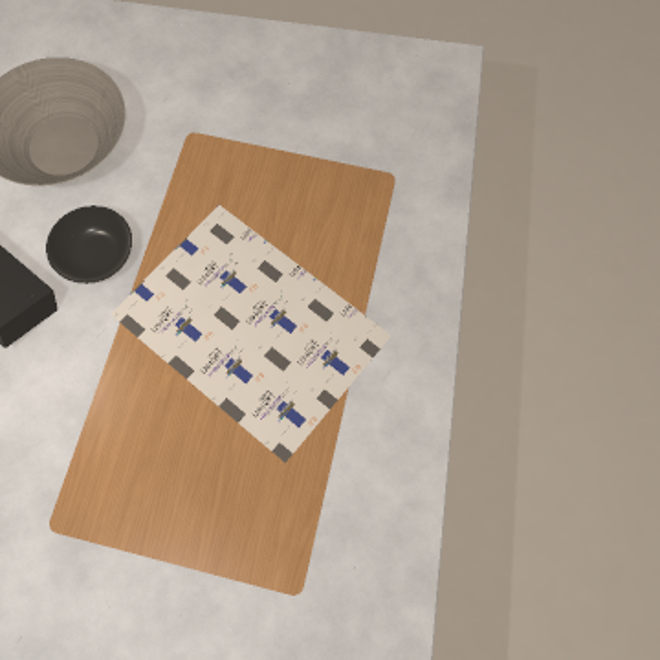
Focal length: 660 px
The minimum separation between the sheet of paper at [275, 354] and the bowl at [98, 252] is 0.031 m.
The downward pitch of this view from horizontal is 70 degrees.
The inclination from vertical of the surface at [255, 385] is 90 degrees.
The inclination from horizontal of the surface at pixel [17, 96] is 49 degrees.
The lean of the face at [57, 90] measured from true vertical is 42 degrees.
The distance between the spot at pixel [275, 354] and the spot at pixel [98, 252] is 0.278 m.
